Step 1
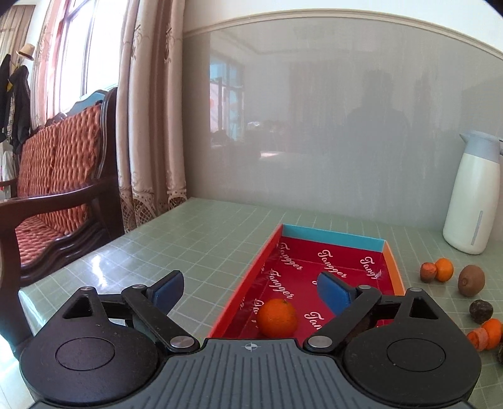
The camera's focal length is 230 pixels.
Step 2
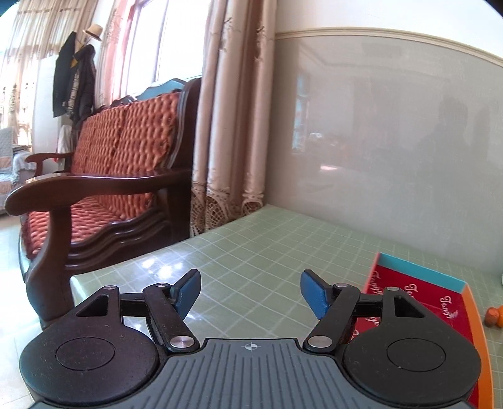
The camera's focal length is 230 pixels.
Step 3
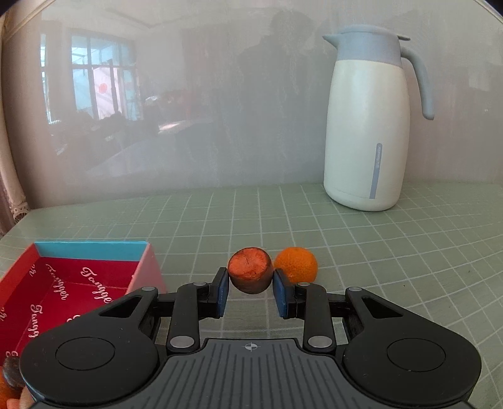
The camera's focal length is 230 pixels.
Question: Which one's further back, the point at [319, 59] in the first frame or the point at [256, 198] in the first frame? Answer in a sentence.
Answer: The point at [256, 198] in the first frame is farther.

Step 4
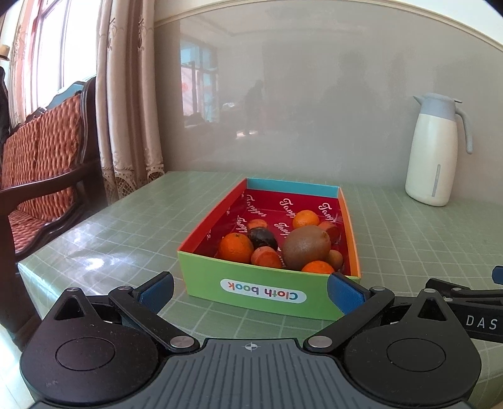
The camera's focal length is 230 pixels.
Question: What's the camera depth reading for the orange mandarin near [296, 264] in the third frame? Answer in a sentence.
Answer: The depth is 19.2cm.

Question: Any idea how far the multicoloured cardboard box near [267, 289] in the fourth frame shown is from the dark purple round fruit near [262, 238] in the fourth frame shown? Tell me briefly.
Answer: Straight line: 8.7cm.

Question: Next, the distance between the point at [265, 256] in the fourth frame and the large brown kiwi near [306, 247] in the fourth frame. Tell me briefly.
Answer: About 4.6cm apart.

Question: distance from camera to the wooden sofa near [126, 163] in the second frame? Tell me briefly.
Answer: About 86.6cm.

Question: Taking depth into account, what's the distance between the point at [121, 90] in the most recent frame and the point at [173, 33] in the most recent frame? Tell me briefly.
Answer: Approximately 25.8cm.

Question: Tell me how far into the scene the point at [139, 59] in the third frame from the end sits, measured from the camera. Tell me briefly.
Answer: 124.7cm or so.

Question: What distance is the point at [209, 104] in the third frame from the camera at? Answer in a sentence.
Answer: That's 36.0cm.

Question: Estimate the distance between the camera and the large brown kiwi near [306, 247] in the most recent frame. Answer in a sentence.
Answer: Its depth is about 24.2cm.

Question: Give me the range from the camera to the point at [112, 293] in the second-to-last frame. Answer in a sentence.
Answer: The point at [112, 293] in the second-to-last frame sits about 20.0cm away.

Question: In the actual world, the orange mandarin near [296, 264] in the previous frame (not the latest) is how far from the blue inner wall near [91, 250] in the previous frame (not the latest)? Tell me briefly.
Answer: ~19.2cm

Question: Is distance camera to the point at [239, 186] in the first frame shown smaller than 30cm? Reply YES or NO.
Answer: NO.

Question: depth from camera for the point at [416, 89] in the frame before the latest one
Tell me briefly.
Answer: Somewhere near 32.0cm.

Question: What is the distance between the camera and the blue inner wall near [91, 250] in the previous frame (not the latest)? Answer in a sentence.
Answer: The depth is 18.7cm.

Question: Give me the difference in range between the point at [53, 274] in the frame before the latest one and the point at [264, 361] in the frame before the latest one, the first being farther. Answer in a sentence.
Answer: The point at [53, 274] in the frame before the latest one is farther by 14.9cm.

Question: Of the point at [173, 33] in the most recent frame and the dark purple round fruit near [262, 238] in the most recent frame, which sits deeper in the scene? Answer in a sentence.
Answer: The point at [173, 33] in the most recent frame is further.

